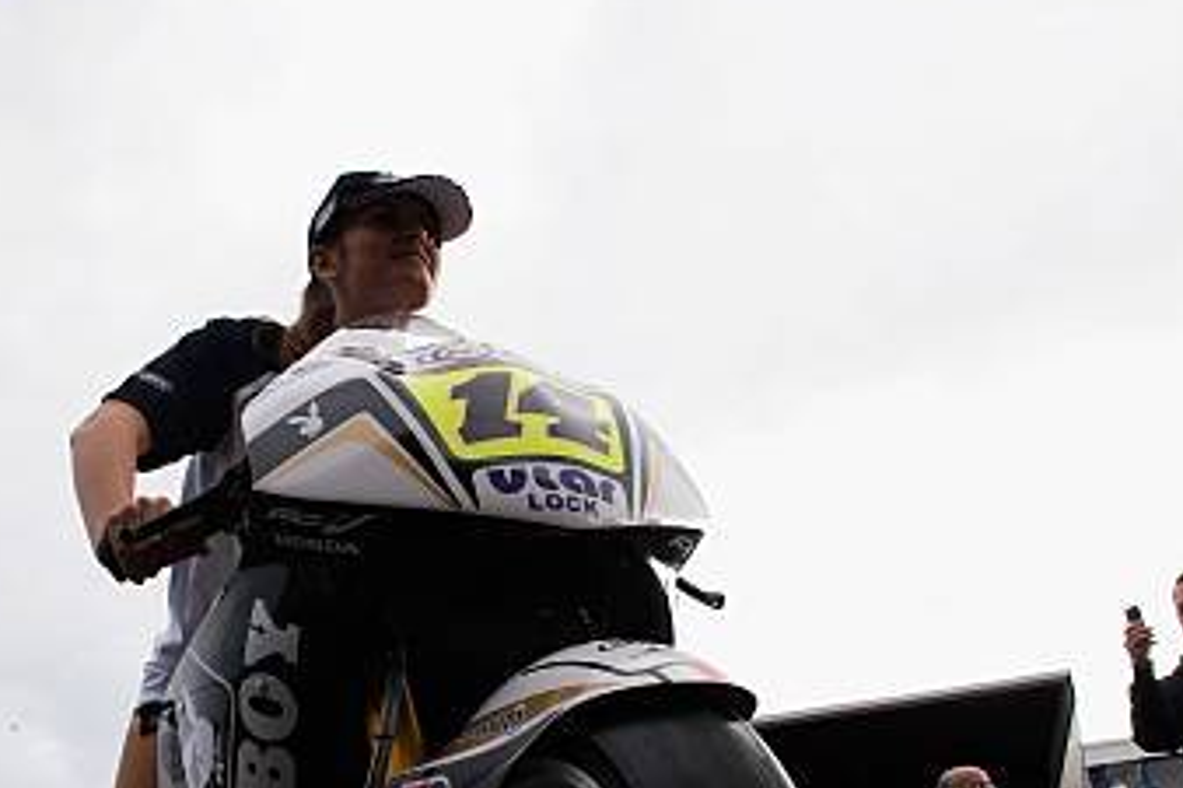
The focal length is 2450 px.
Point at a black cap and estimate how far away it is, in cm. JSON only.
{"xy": [390, 187], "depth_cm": 319.3}
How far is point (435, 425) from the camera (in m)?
2.558
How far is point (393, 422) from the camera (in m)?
2.564
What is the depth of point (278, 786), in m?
2.626
